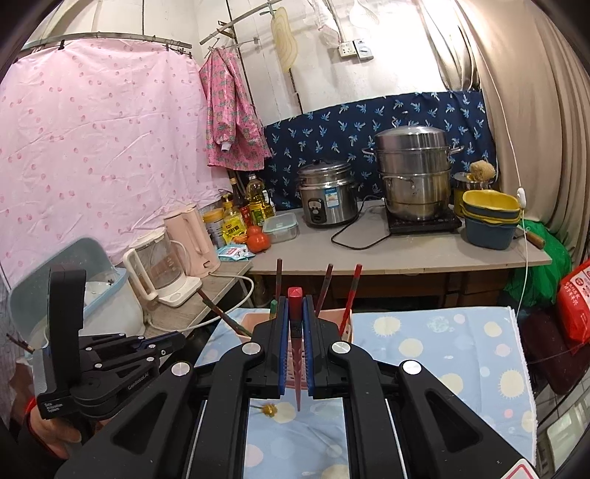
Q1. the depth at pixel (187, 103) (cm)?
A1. 91.7

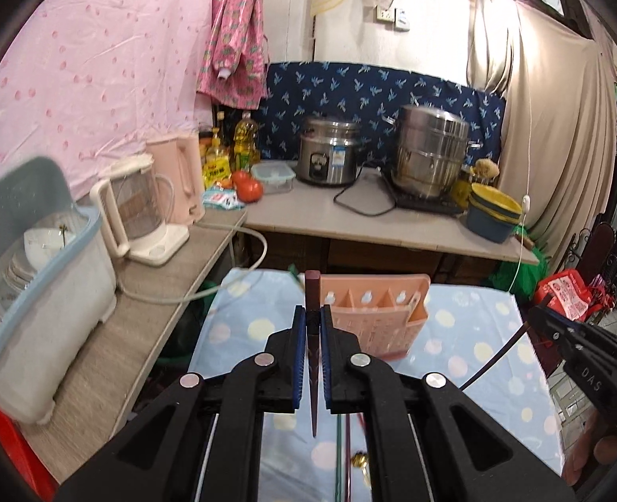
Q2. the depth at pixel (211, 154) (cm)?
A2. 78.3

